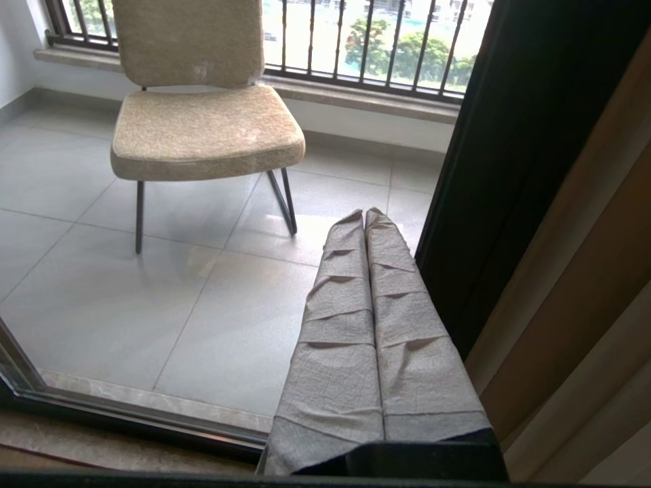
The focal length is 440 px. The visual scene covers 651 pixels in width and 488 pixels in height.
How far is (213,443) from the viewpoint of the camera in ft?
3.676

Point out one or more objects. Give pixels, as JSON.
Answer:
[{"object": "curtains", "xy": [637, 224]}]

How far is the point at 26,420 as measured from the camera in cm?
115.0

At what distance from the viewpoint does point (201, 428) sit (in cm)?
113.7

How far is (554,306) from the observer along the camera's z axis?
1.581 ft

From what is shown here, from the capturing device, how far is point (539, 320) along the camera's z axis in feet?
1.641

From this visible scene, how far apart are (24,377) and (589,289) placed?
49.45 inches

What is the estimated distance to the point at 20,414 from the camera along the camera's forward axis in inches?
45.51

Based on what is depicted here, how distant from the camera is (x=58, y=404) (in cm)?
112.4

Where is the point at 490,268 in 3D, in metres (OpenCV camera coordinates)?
(0.216, 0.033, 0.569)

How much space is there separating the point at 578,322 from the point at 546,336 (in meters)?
0.039

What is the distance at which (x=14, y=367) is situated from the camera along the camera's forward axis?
1066mm

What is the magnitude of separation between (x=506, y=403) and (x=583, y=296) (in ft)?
0.723

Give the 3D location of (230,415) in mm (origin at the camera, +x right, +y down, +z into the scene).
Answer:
(-247, 452, 1149)
